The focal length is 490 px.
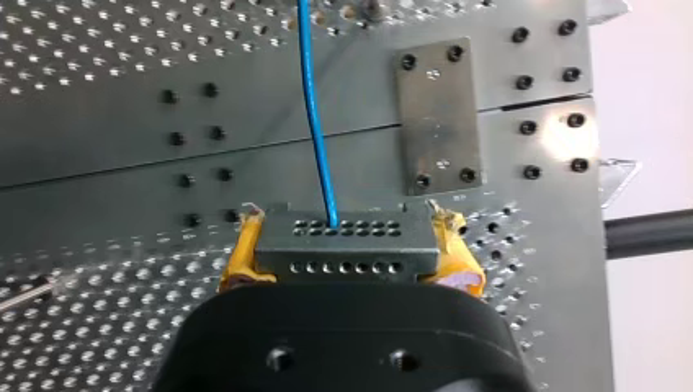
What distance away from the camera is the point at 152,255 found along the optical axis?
1.222 feet

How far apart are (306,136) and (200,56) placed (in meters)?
0.094

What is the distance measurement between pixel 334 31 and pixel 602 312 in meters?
0.268

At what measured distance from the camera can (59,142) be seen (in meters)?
0.368

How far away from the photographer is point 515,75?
325 millimetres

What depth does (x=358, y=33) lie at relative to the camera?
1.092 ft

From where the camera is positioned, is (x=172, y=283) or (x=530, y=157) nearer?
(x=530, y=157)

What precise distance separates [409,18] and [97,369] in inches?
14.02

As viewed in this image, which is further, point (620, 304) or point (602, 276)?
point (620, 304)

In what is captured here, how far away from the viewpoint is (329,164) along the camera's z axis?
1.142 ft

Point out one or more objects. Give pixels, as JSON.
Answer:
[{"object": "connector", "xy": [330, 216]}]

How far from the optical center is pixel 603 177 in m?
0.343

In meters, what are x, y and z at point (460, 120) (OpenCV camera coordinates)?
(0.077, -0.055, 0.329)

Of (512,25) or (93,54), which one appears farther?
(93,54)

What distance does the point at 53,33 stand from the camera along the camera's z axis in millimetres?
356

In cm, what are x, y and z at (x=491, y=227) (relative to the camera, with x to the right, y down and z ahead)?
(10.3, 1.8, 34.4)

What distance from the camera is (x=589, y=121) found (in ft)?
1.058

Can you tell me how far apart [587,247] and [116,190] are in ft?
1.118
